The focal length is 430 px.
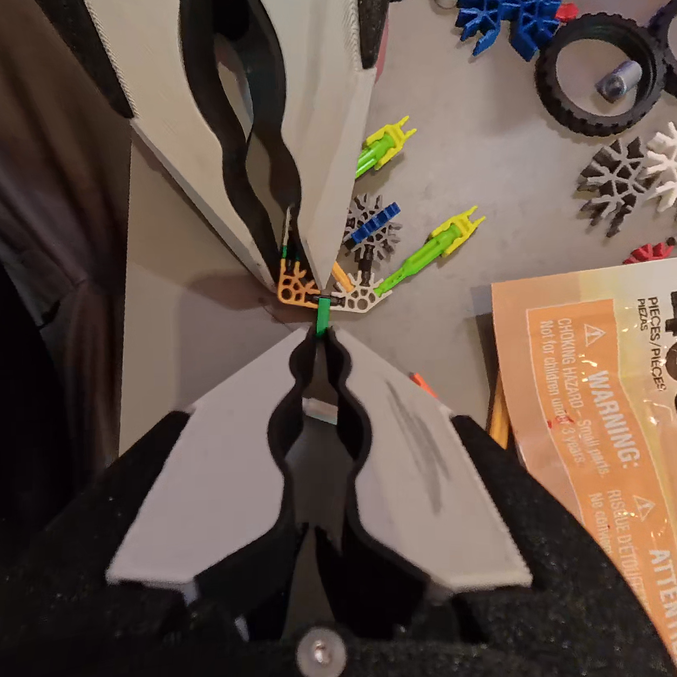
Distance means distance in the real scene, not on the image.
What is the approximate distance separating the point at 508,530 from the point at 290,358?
67mm

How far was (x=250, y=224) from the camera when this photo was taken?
136mm

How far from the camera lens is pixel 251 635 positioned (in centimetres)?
13.3

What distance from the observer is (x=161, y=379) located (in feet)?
0.491

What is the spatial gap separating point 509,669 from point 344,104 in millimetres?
116

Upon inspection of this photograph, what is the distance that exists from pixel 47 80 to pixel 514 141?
0.270 meters

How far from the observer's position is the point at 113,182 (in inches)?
10.86

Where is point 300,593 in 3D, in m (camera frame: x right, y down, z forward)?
(-0.013, 0.086, 0.137)

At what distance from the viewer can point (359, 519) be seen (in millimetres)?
70

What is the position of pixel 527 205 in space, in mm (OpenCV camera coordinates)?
(69, -47, 168)

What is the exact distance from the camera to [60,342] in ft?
0.771

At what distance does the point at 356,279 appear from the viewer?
0.515 feet

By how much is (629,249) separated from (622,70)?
63 millimetres

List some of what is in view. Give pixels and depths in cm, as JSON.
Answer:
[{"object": "short dark green rod", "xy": [323, 313], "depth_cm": 15.0}, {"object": "orange connector", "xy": [293, 288], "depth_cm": 14.8}, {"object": "grey connector", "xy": [359, 296], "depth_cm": 15.6}, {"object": "yellow clip", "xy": [384, 145], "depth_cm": 16.3}]

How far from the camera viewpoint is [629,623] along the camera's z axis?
57 millimetres
